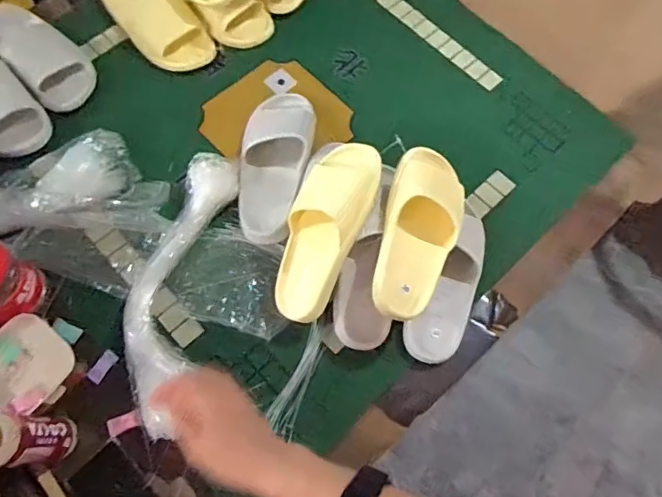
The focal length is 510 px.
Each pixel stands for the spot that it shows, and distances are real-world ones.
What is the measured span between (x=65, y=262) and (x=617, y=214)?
848 mm

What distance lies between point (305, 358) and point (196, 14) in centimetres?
61.2

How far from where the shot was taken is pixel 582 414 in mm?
1360

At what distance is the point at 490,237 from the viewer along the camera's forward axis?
0.77 metres

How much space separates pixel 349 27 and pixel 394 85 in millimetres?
137

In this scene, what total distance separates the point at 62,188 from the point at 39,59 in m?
0.27

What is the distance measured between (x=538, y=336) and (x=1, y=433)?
1292 millimetres

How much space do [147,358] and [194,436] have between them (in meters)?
0.28

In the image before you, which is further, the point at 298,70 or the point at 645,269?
the point at 645,269

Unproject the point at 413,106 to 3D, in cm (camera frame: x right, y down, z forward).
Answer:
(15.5, -26.8, 97.7)

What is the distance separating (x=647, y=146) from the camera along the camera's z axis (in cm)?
84.7

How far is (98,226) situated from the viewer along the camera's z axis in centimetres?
75.6

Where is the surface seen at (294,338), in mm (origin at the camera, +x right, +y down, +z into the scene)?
(-50, 125, 695)

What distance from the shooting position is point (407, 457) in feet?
4.17

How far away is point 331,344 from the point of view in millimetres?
704

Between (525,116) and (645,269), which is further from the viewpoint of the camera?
(645,269)

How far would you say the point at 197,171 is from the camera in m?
0.74

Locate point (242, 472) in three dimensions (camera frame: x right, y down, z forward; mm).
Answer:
(-72, 183, 408)

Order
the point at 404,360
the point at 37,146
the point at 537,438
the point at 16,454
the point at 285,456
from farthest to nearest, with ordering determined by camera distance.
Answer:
the point at 537,438, the point at 37,146, the point at 404,360, the point at 16,454, the point at 285,456

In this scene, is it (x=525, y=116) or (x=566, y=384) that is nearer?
(x=525, y=116)

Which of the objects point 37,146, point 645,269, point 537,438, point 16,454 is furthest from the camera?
point 645,269

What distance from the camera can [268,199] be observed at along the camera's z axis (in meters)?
0.76

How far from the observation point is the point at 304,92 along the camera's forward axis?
2.935ft
